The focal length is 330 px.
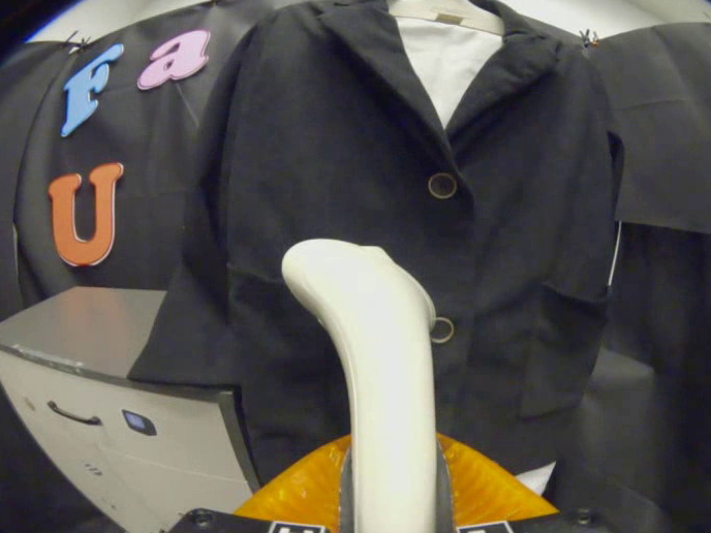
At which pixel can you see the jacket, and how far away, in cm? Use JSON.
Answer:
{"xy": [349, 187], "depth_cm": 24.4}

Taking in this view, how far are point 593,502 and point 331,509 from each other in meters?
1.131

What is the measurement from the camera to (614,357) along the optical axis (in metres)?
0.663

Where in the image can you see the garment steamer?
(378, 383)

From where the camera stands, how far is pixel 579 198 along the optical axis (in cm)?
24.9

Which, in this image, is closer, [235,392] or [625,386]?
[235,392]

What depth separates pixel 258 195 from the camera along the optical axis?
24.9 cm

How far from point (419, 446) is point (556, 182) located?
0.882 feet

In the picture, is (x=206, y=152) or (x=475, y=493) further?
(x=206, y=152)

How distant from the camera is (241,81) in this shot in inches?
10.39

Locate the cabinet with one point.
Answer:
(112, 414)

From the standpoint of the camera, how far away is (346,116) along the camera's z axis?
9.38 inches

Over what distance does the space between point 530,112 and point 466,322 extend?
0.737ft

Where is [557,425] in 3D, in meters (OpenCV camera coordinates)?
(0.204, 0.183, 0.256)

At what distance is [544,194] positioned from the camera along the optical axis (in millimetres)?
247

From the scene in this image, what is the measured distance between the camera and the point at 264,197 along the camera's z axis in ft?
0.816

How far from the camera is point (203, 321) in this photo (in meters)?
0.308

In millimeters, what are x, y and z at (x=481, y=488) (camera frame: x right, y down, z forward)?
(37, 78, 75)

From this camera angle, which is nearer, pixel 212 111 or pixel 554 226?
pixel 554 226

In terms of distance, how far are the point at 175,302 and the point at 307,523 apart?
32.2 centimetres
